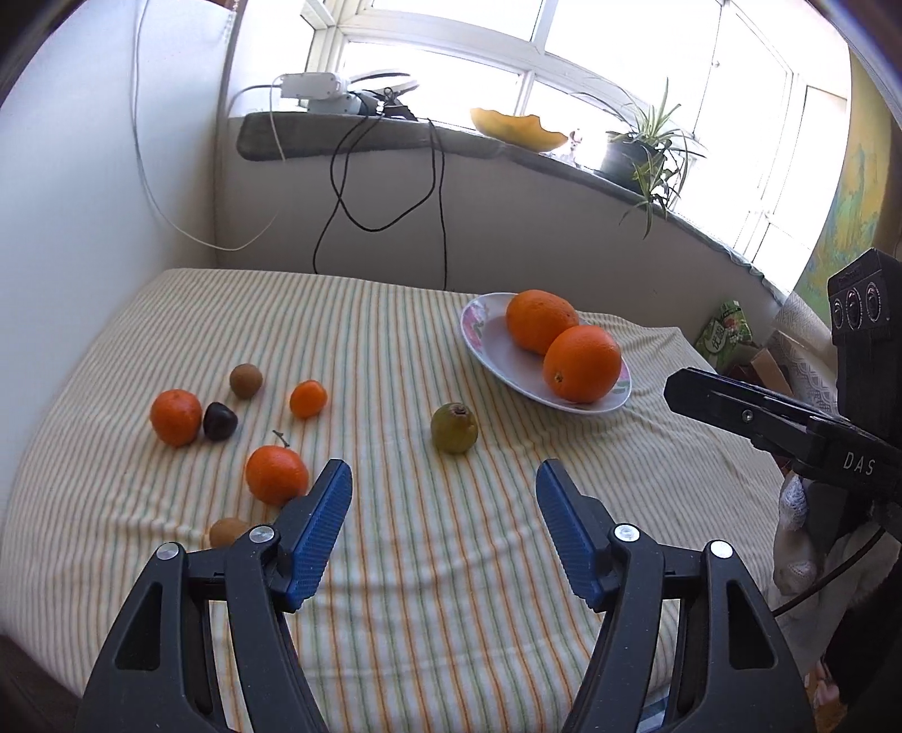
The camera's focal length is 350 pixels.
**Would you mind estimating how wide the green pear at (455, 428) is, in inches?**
1.2 inches

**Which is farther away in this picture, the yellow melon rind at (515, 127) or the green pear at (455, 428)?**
the yellow melon rind

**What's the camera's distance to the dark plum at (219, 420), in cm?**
19.1 centimetres

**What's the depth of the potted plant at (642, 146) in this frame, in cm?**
44.1 centimetres

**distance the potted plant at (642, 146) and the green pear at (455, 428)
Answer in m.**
0.598 metres

